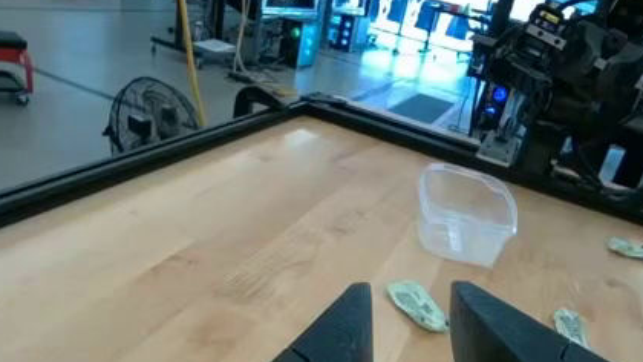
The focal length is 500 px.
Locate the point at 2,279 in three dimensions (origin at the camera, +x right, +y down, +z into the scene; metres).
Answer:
(-0.200, 0.063, 0.323)

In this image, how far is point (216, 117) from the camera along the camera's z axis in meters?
3.29

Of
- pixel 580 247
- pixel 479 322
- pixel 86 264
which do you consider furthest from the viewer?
pixel 580 247

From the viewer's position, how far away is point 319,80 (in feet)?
15.62

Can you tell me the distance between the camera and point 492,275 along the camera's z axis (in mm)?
441

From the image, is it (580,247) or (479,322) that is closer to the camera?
(479,322)

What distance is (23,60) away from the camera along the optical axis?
9.417 feet

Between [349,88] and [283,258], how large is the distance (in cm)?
436.1

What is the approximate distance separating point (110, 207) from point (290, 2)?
5.04 metres

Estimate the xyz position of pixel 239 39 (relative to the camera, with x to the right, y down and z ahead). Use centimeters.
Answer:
(-74.5, -130.4, 474.5)

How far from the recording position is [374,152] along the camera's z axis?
27.32 inches

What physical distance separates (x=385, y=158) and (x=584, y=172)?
11.76 inches

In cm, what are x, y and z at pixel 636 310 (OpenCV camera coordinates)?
(29.1, 11.9, 42.8)

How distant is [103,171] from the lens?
0.45 m

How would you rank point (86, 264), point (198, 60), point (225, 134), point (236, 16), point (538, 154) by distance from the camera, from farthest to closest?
point (236, 16), point (198, 60), point (538, 154), point (225, 134), point (86, 264)

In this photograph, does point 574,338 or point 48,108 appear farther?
point 48,108

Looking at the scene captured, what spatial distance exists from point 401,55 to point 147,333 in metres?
5.08

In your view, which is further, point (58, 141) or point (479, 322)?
point (58, 141)

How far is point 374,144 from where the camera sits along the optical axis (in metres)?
0.72

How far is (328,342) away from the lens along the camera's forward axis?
0.07 metres

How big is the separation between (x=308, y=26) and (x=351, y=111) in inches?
176.64

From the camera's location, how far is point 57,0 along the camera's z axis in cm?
570.8

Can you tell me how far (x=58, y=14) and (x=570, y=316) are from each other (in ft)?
19.14
